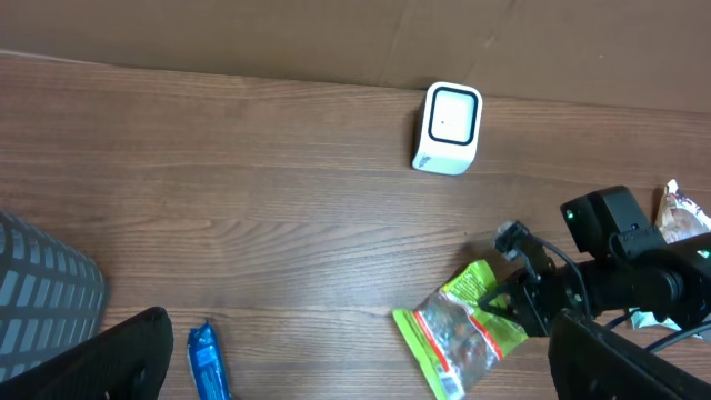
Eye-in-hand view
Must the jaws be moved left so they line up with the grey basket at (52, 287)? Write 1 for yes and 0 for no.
1
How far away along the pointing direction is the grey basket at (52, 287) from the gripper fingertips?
19.1 centimetres.
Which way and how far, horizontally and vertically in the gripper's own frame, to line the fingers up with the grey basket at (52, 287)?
Left 28.4 centimetres / down 14.6 centimetres.
